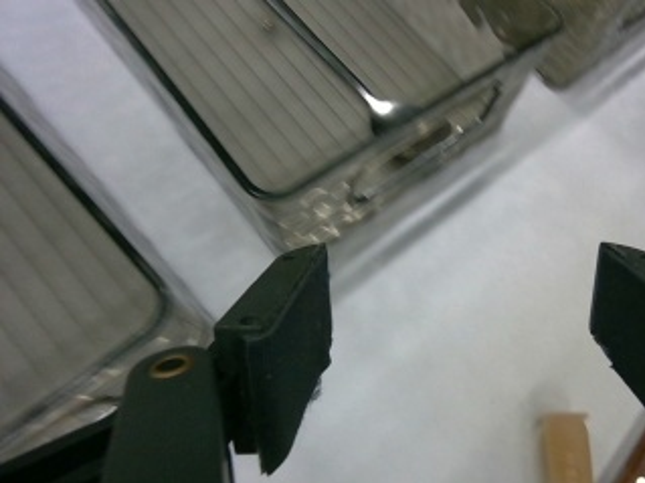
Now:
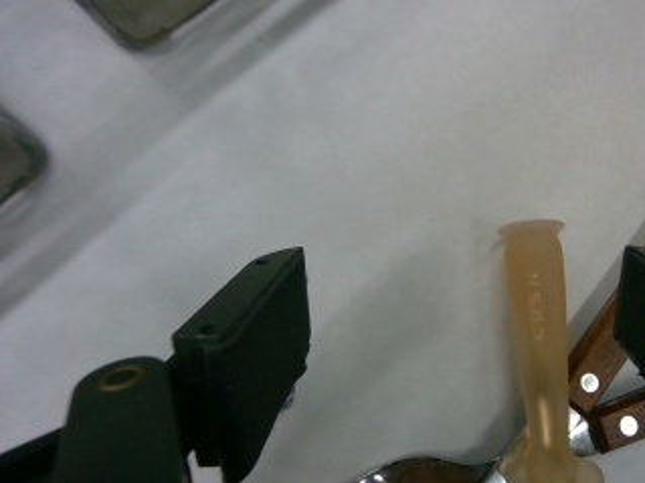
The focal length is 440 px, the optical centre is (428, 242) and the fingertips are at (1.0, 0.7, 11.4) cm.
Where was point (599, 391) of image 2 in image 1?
out of view
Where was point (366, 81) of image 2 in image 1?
[448, 294]
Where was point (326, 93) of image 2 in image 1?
[420, 302]
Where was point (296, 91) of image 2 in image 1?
[399, 300]
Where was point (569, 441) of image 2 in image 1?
out of view
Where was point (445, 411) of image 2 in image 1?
out of view
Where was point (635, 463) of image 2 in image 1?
out of view
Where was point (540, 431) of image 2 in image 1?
out of view
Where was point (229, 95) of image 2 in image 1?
[353, 302]
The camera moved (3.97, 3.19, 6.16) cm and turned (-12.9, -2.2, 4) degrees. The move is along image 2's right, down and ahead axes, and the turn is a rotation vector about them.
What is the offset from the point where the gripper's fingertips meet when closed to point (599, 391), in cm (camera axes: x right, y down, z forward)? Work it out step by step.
In image 1: out of view, so can't triangulate
Depth by eye ≈ 13.7 cm
Right of the camera = (x - centre x) · depth / focal length = (599 - 428) · 13.7 / 440 = 5.3 cm
Down from the camera = (y - centre y) · depth / focal length = (391 - 242) · 13.7 / 440 = 4.6 cm
From the fingertips = (right, down, depth) - fingertips = (5.3, 4.6, 13.7) - (1.0, 0.7, 11.4) = (4.3, 3.9, 2.3) cm
Between the fingers? no
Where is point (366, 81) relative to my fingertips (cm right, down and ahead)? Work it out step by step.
In image 1: (448, 294)
Lens distortion: small
Corrected for the turn = (448, 294) rotated by (12.9, 2.2, -4) degrees = (465, 192)
Shift in y = 192 - 81 = 111 px
Pixels from centre = 192 - 242 = -50 px
Depth = (focal length · move down - pixels from centre · move ahead) / shift = (440 · 3.19 - (-50) · 6.16) / 111 = (1403.6 - (-308)) / 111 = 1711.6 / 111 = 15.4 cm
Right of the camera = (x - centre x) · depth / focal length = (366 - 428) · 15.4 / 440 = -2.2 cm
Down from the camera = (y - centre y) · depth / focal length = (81 - 242) · 15.4 / 440 = -5.6 cm
From the fingertips = (right, down, depth) - fingertips = (-2.2, -5.6, 15.4) - (1.0, 0.7, 11.4) = (-3.2, -6.3, 4.0) cm
Between the fingers? no
